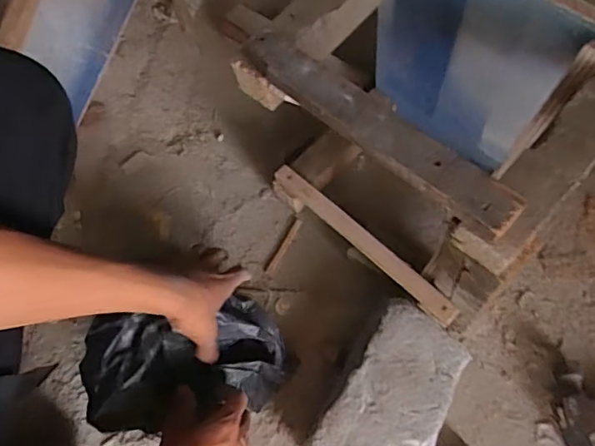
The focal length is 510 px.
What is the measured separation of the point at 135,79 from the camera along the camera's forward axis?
783 mm

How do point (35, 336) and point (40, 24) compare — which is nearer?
point (35, 336)

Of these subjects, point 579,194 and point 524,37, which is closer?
point 524,37

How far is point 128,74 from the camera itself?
78.7cm

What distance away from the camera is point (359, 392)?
53.7cm

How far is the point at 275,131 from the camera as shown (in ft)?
2.429

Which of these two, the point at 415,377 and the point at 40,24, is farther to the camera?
the point at 40,24

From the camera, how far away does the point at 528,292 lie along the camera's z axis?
0.657 metres

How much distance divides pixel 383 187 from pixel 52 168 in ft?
1.475

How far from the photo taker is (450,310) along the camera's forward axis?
55.3 cm

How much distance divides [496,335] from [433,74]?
330 mm

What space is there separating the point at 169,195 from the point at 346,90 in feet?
1.279

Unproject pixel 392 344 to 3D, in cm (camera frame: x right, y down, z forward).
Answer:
(10.4, 13.4, 55.7)

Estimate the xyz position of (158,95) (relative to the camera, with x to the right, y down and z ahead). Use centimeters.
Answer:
(-21.0, -19.3, 76.8)

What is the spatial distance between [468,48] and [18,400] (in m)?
0.629

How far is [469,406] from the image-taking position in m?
0.600

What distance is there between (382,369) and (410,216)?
0.237m

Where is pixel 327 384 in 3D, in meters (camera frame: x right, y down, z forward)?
(0.035, 0.191, 0.600)

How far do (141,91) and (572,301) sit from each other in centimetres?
67.4

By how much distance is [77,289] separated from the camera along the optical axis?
363 mm

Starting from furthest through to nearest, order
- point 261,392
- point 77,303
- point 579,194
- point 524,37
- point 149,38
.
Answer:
point 149,38 → point 579,194 → point 261,392 → point 524,37 → point 77,303

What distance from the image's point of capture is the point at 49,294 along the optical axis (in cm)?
34.7

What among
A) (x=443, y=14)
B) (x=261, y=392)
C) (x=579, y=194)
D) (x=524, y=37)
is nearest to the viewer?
(x=524, y=37)
